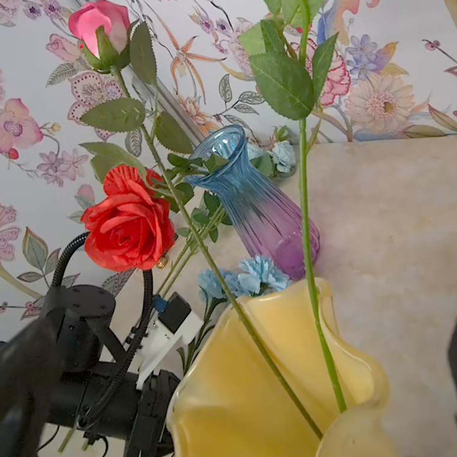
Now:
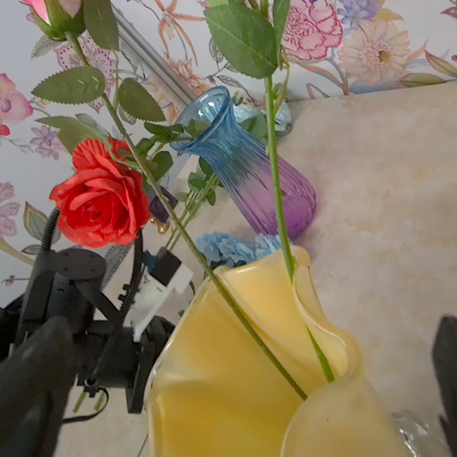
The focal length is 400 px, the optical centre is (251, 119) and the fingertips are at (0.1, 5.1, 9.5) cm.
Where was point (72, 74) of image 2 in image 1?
[116, 104]
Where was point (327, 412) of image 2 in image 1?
[352, 434]
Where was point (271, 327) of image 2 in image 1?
[288, 358]
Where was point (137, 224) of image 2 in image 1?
[163, 251]
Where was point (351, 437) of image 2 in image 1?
out of view
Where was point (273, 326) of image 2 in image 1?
[291, 356]
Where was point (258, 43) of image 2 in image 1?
[296, 89]
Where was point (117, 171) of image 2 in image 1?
[149, 197]
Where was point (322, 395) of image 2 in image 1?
[347, 418]
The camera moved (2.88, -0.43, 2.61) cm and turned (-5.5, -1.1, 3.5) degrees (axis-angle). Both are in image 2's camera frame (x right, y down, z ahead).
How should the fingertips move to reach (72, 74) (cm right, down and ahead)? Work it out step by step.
Same point in image 1: (116, 104)
Lens distortion: small
Corrected for the turn = (116, 104) rotated by (5.5, 1.1, -3.5) degrees = (122, 74)
Disparity in x = 122 - 72 = 50 px
Pixels from centre = 122 - 251 = -129 px
Depth = (focal length * move right - pixels from centre * move ahead) / disparity = (400 * 2.88 - (-129) * 2.61) / 50 = (1152 - (-336.69)) / 50 = 1488.69 / 50 = 29.8 cm
Right of the camera: about -13.3 cm
Down from the camera: about -3.1 cm
Offset = (right, down, depth) - fingertips = (-13.3, -3.1, 29.8) - (0.1, 5.1, 9.5) = (-13.4, -8.2, 20.3) cm
Would closing now pinch that exact spot? no
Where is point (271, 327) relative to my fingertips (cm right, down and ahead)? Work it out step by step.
Same point in image 1: (288, 358)
Lens distortion: small
Corrected for the turn = (288, 358) rotated by (5.5, 1.1, -3.5) degrees = (306, 306)
Disparity in x = 306 - 271 = 35 px
Pixels from centre = 306 - 251 = 55 px
Depth = (focal length * move right - pixels from centre * move ahead) / disparity = (400 * 2.88 - 55 * 2.61) / 35 = (1152 - 143.55) / 35 = 1008.45 / 35 = 28.8 cm
Right of the camera: about 1.5 cm
Down from the camera: about 14.0 cm
Offset = (right, down, depth) - fingertips = (1.5, 14.0, 28.8) - (0.1, 5.1, 9.5) = (1.4, 8.9, 19.3) cm
Would closing now pinch that exact spot? no
